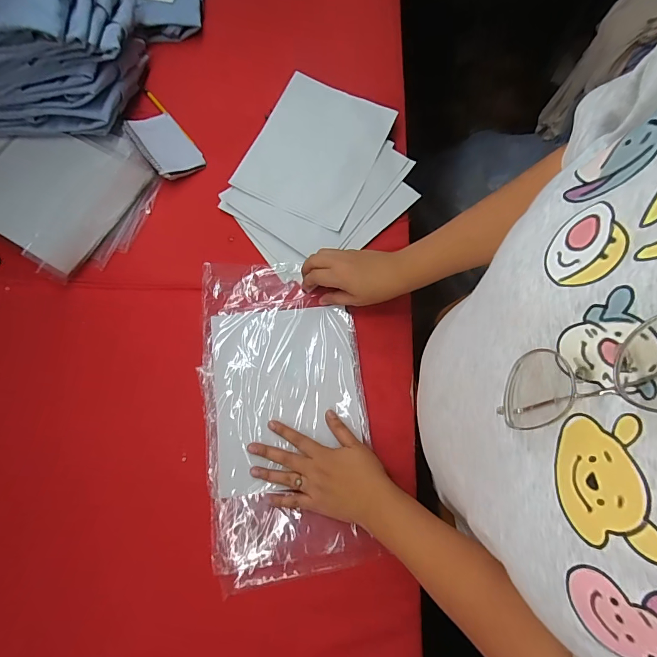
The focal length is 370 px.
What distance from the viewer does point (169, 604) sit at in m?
0.470

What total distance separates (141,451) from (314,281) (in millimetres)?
373

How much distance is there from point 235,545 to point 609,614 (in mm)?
428

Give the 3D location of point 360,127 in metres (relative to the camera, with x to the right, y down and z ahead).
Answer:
(0.057, -0.356, 0.661)

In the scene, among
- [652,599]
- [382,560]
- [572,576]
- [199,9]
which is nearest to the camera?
[652,599]

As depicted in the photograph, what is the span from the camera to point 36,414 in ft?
1.873

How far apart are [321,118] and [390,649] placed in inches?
31.34

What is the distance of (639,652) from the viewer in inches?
6.13

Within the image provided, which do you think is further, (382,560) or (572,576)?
(382,560)

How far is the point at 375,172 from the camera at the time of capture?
650 mm

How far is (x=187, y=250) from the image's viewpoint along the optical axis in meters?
0.609

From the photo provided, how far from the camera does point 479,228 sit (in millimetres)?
428

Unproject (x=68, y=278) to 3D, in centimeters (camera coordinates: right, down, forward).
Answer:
(-41.0, -7.9, 58.9)

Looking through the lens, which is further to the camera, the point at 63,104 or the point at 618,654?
the point at 63,104

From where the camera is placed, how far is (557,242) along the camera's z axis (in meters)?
0.215

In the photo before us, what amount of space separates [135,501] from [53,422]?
0.595 feet

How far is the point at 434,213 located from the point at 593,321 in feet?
3.908

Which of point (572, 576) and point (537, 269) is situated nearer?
point (572, 576)

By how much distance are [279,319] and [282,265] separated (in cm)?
9.2

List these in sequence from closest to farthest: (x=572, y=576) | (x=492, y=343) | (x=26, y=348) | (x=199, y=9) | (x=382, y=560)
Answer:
(x=572, y=576) < (x=492, y=343) < (x=382, y=560) < (x=26, y=348) < (x=199, y=9)

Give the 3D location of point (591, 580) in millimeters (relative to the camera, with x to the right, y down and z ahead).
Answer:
(121, 116, 171)

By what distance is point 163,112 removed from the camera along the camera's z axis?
679 millimetres

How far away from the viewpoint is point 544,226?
0.759 feet
